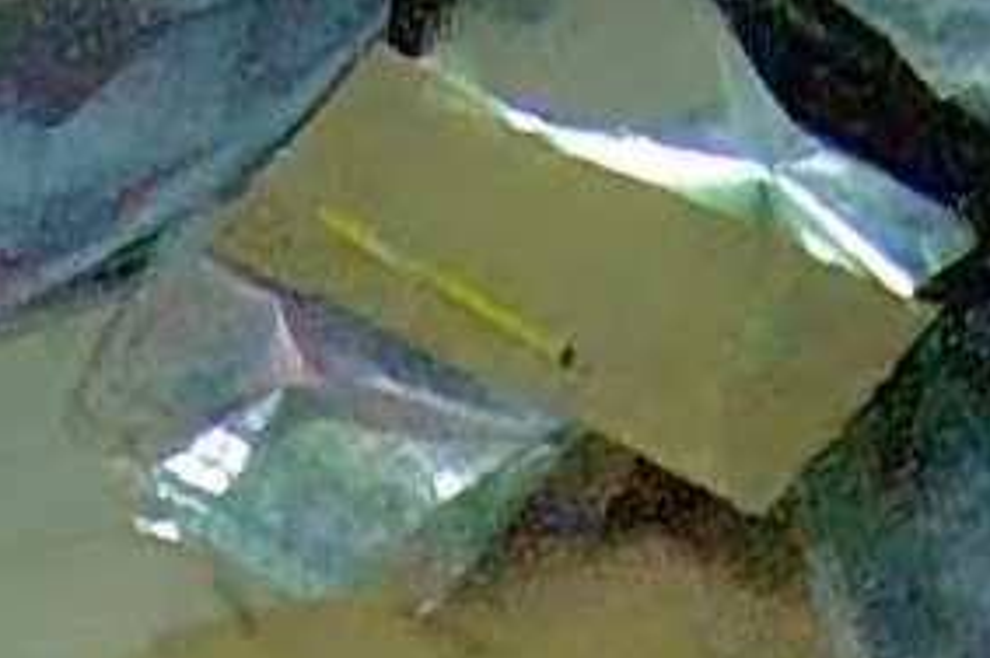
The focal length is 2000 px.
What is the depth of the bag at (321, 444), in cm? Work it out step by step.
Edges: (96, 339), (494, 536)
Actual span ≈ 16.3 cm
Span in pixels = √((494 − 96)² + (536 − 339)²) = 444 px
Distance from the camera = focal length × actual span ÷ span in pixels = 2000 × 16.3 ÷ 444 = 73.4 cm
